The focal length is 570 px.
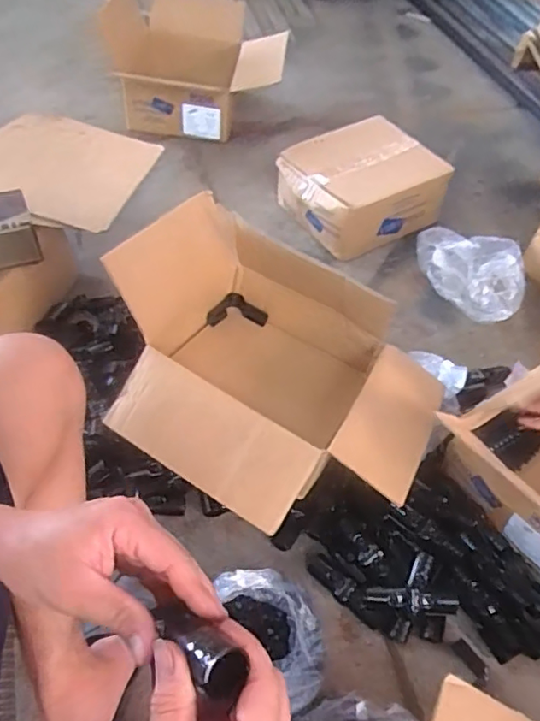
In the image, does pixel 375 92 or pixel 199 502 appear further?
pixel 375 92

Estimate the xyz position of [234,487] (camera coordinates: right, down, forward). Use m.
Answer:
(-0.048, 0.183, 0.789)

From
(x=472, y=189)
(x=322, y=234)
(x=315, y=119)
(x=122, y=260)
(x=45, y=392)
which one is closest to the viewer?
(x=45, y=392)

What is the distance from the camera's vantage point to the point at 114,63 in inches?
75.27

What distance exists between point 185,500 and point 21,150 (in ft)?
2.851

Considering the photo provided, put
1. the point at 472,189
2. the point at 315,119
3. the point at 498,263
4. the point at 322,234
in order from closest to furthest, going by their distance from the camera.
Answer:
the point at 498,263
the point at 322,234
the point at 472,189
the point at 315,119

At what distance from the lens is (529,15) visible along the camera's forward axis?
2.048 meters

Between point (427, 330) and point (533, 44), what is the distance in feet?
3.921

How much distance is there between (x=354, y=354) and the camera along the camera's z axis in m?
1.000

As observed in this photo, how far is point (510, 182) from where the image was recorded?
150.3 centimetres

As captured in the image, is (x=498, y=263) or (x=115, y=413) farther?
(x=498, y=263)

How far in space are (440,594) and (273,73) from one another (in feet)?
4.114

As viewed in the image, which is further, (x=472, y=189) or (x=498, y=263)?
(x=472, y=189)

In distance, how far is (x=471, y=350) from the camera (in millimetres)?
1161

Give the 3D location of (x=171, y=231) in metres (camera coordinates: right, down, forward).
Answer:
(-0.154, -0.197, 0.921)

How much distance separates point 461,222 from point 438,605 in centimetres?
110.7

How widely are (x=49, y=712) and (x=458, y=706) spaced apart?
1.478 ft

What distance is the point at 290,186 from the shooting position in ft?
4.341

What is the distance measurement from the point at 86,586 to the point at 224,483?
449 millimetres

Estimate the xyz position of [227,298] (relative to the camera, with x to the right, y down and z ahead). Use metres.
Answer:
(-0.076, -0.108, 1.063)

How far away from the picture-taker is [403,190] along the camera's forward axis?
1276 mm

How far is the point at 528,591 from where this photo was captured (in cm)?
78.5

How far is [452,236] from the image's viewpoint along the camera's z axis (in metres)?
1.248
